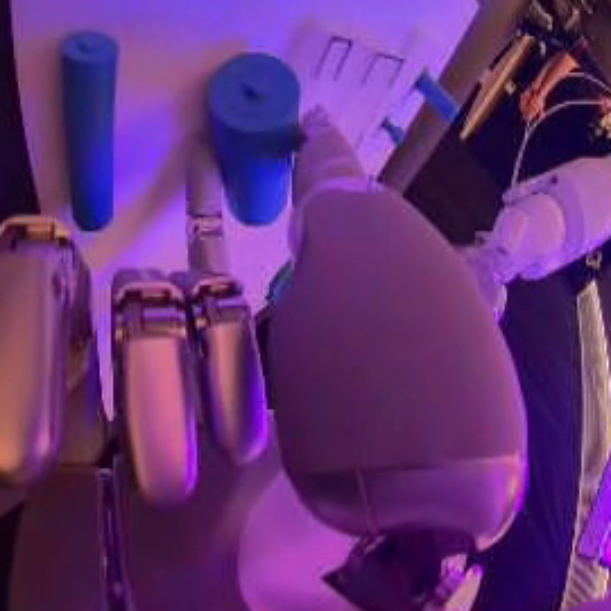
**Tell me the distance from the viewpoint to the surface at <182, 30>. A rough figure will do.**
7 cm

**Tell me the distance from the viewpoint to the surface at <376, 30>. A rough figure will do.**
14 cm

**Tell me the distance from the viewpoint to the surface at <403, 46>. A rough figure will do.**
18 cm

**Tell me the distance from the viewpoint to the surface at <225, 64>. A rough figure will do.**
9 cm

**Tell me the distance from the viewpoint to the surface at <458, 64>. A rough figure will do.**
32 cm

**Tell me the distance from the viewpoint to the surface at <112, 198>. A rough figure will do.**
8 cm

